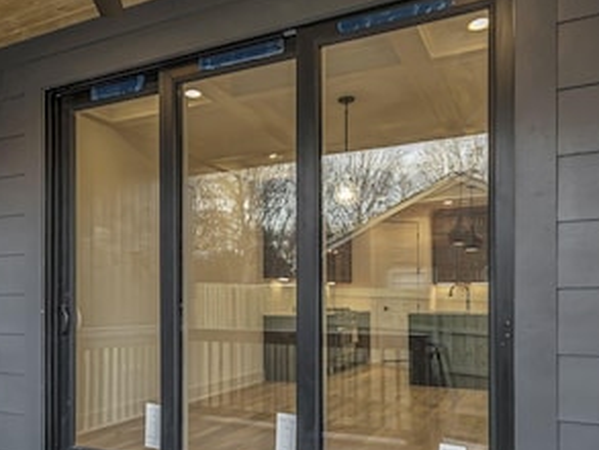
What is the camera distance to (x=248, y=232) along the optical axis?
10.6ft

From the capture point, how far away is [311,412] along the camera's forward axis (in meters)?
2.60

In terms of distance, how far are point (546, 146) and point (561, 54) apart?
33cm

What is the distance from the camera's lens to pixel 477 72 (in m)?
2.68

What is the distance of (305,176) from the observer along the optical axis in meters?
2.74

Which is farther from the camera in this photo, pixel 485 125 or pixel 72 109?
pixel 72 109

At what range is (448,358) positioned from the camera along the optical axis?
2.74m

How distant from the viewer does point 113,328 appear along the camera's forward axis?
3.34 metres

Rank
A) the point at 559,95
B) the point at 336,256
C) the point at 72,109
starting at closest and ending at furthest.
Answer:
the point at 559,95, the point at 336,256, the point at 72,109

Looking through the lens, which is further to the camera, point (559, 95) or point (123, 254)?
point (123, 254)

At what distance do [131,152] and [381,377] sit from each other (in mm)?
1852

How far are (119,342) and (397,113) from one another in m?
1.97

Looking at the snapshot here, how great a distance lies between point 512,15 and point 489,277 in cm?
98

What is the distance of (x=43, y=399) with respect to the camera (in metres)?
3.10

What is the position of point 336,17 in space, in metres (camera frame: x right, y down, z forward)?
(0.13, -0.88, 2.72)

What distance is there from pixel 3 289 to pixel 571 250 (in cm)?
290

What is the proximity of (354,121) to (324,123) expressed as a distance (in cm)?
25

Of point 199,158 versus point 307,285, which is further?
point 199,158

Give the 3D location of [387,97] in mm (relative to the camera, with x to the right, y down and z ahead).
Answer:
(411, -620, 3159)

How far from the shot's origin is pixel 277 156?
3.05 m

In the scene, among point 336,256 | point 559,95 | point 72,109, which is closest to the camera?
point 559,95

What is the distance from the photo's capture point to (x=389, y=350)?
2971 mm

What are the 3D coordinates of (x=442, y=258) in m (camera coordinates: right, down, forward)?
(0.63, 0.17, 2.84)
